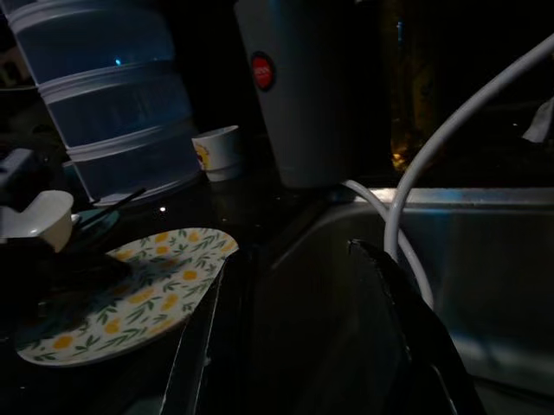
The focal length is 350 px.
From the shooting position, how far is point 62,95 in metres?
0.515

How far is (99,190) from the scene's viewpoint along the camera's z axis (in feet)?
1.918

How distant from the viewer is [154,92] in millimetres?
579

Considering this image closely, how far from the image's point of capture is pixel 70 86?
0.512 m

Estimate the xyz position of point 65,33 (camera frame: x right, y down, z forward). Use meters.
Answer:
(-0.310, -0.236, 0.503)

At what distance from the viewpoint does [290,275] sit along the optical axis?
37.2 cm

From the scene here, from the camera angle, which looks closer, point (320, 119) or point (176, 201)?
point (320, 119)

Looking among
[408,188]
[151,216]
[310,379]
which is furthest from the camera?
[151,216]

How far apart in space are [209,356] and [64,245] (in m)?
0.395

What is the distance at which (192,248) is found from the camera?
355 millimetres

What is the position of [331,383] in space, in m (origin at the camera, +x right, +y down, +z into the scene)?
(0.060, 0.217, 0.400)

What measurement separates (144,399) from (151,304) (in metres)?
0.075

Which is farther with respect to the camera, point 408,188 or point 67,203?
point 67,203

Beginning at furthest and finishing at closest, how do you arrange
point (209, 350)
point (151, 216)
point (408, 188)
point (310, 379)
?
point (151, 216), point (310, 379), point (408, 188), point (209, 350)

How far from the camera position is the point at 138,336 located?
0.790 ft

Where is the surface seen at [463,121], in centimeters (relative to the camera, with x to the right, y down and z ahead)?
(15.1, -6.2, 28.6)

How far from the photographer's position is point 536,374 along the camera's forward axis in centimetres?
36.6

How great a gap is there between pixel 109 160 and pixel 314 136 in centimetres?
34.7

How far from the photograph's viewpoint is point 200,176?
616mm

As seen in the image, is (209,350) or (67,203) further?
(67,203)

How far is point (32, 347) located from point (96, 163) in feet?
1.228

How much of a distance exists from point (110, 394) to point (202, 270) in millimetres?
120
